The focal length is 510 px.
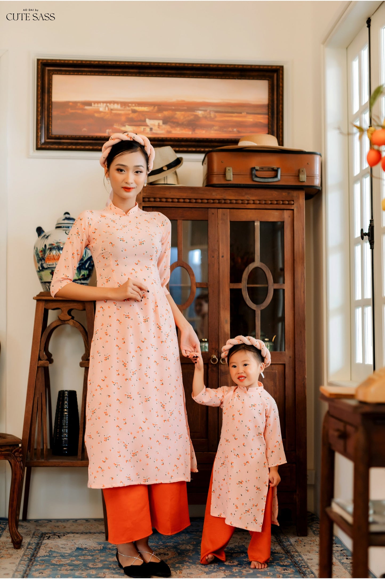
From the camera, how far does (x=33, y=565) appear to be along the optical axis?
7.02 feet

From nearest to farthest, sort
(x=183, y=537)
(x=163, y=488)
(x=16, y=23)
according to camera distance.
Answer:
(x=163, y=488) → (x=183, y=537) → (x=16, y=23)

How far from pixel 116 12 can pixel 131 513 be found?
2668mm

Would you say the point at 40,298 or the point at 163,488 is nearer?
the point at 163,488

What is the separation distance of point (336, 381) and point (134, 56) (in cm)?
213

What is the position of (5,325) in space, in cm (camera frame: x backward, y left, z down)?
(-286, 105, 20)

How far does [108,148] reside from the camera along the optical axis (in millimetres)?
2164

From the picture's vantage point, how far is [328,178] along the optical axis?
106 inches

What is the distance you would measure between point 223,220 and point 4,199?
4.16ft

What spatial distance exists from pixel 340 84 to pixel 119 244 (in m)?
1.59

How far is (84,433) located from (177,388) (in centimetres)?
73

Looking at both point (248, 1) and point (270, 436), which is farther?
point (248, 1)

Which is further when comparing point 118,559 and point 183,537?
point 183,537

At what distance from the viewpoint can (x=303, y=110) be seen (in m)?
3.01

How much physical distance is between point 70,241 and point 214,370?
0.96m

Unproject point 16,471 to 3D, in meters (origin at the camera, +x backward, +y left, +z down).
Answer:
(-2.37, 0.82, 0.85)

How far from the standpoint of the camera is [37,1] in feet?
9.59

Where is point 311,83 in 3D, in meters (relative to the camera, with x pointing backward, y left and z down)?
(-3.00, -0.70, -1.22)

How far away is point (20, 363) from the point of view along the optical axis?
112 inches

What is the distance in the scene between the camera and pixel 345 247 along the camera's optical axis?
8.86 feet

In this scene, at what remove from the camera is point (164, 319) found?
2.16 metres

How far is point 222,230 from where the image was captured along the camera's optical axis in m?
2.59

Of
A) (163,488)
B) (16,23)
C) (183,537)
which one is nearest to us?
(163,488)
